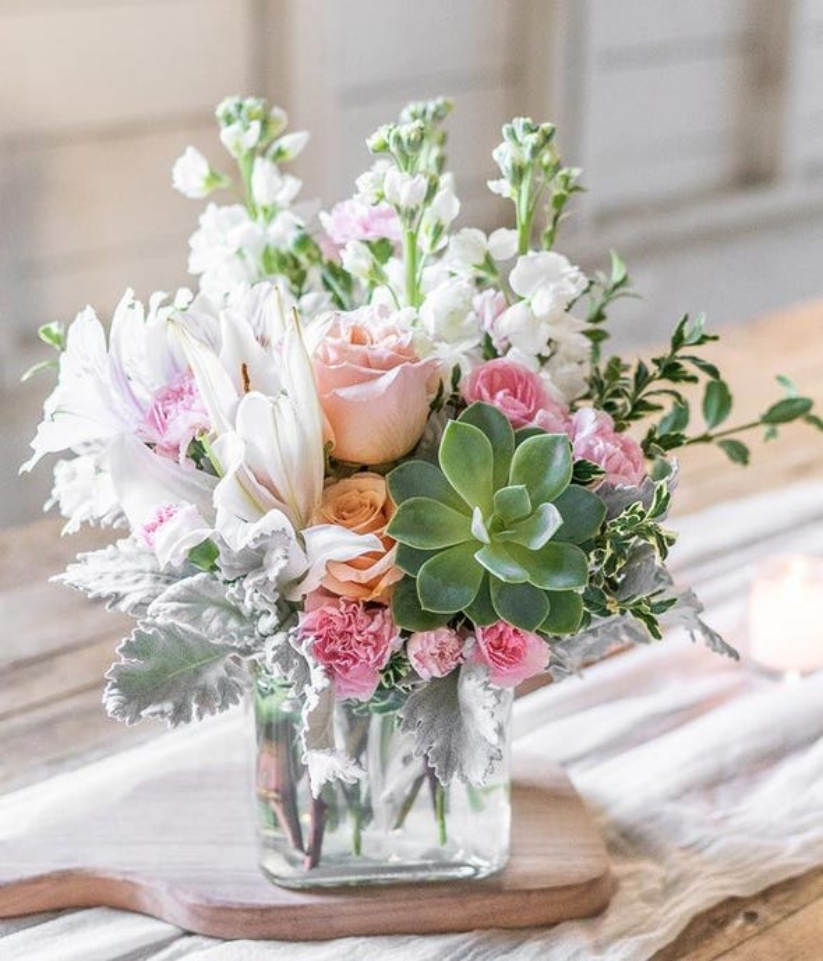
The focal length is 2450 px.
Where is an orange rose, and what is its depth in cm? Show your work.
Position in the image: (361, 519)
Edge pixels: (355, 474), (366, 600)
Span in the image = √((366 − 355)² + (600 − 474)²) = 126 px
Actual span ≈ 5.7 cm
Distance from the camera = focal length × actual span ÷ span in the image = 2450 × 5.7 ÷ 126 = 110.8 cm
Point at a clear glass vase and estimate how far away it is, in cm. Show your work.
Position in the image: (370, 806)
Edge pixels: (258, 776), (507, 840)
Span in the image = √((507 − 258)² + (840 − 776)²) = 257 px
Actual span ≈ 12.8 cm
Distance from the camera = focal length × actual span ÷ span in the image = 2450 × 12.8 ÷ 257 = 122.0 cm
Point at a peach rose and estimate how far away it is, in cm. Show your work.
Position in the image: (373, 387)
Edge pixels: (359, 310), (385, 462)
Span in the image = √((385 − 359)² + (462 − 310)²) = 154 px
Actual span ≈ 7.0 cm
Distance from the camera = focal length × actual span ÷ span in the image = 2450 × 7.0 ÷ 154 = 111.4 cm
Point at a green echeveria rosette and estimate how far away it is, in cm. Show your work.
Position in the image: (493, 529)
Edge pixels: (487, 624), (498, 412)
Span in the image = √((498 − 487)² + (624 − 412)²) = 212 px
Actual span ≈ 9.4 cm
Distance from the camera = focal length × actual span ÷ span in the image = 2450 × 9.4 ÷ 212 = 108.6 cm
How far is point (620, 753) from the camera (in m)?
1.402
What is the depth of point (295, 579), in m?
1.101
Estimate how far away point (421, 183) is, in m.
1.137
